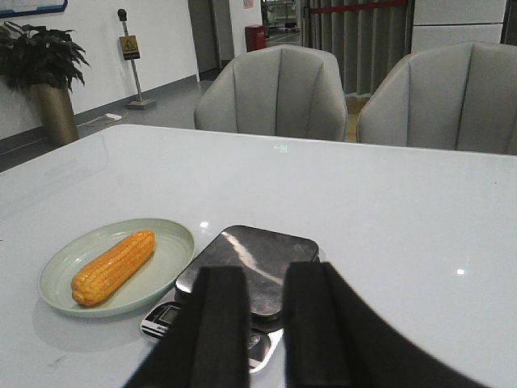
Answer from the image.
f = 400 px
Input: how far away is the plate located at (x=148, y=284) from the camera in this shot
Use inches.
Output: 19.7in.
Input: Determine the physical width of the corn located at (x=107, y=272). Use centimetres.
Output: 4.4cm.
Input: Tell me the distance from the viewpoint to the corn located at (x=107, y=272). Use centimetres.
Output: 48.1cm.
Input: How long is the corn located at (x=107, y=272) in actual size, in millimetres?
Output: 132mm.
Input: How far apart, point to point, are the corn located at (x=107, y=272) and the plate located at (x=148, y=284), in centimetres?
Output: 5.2cm.
